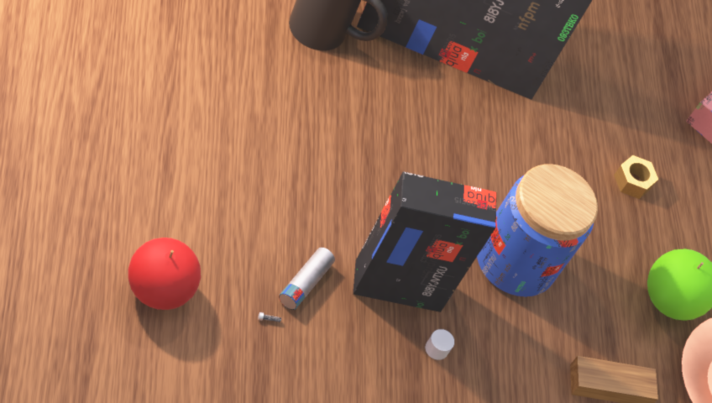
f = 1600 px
estimated depth of the block @ (613,381): 5 ft
the surface at (431,305) camera range: 5 ft
distance from camera to the surface at (704,337): 5 ft
the cap @ (439,344) observed depth: 5 ft
the jar @ (538,230) camera distance: 5 ft
